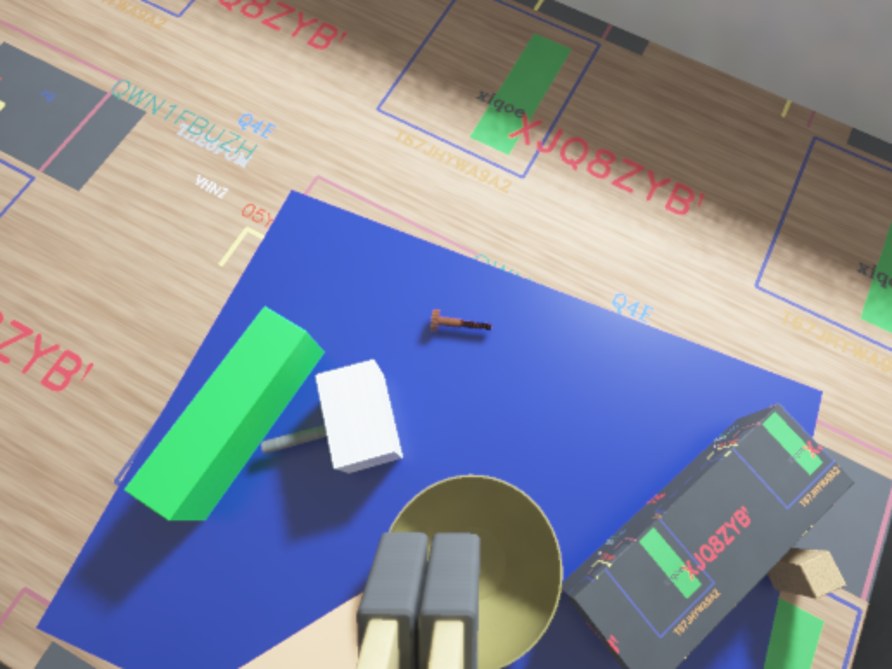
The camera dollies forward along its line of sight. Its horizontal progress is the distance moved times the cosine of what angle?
73 degrees
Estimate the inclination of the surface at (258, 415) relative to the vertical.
0 degrees
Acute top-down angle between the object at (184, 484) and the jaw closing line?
61 degrees
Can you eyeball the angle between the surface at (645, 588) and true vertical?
90 degrees
